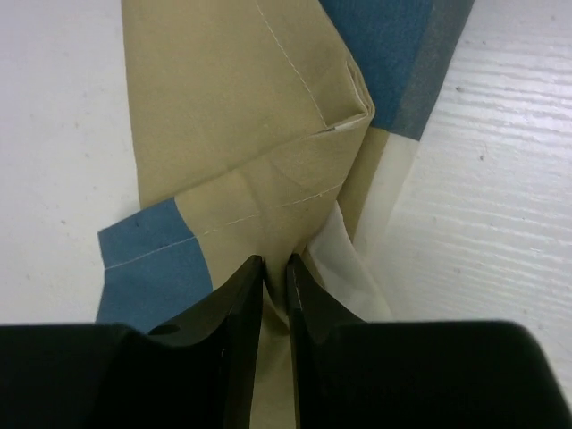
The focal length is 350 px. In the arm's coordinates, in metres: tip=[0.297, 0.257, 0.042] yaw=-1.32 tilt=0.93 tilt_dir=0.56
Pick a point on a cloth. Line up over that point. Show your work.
Cloth: at (251, 105)
Going straight down, the gripper lands at: (275, 262)
Offset right in the image ≈ -0.012 m
Offset up in the image ≈ 0.069 m
Image right, in the arm's axes = (cos(yaw), sin(yaw)) = (cos(-1.32), sin(-1.32)) = (0.248, -0.969)
Image up, in the arm's axes = (-sin(yaw), cos(yaw)) = (0.969, 0.248)
Move = offset right * image right + offset up * image up = -0.012 * (0.248, -0.969) + 0.069 * (0.969, 0.248) = (0.064, 0.029) m
New position = tip + move = (0.297, 0.257) + (0.064, 0.029) = (0.361, 0.286) m
Length of the move = sqrt(0.064^2 + 0.029^2) = 0.070 m
Lined up to begin with (within 0.02 m)? 0.070 >= 0.02, so no
